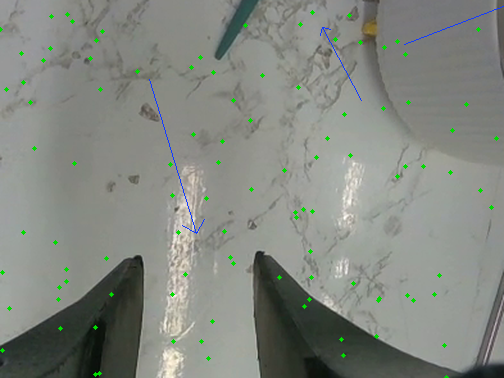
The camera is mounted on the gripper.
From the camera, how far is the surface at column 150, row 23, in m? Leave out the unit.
0.242
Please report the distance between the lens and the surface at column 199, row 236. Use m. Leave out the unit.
0.268
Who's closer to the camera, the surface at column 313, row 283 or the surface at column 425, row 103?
surface at column 425, row 103
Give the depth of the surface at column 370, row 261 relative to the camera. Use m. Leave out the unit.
0.316
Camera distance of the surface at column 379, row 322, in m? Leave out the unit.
0.326
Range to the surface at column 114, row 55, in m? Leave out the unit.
0.237
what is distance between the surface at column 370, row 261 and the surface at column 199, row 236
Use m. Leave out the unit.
0.113
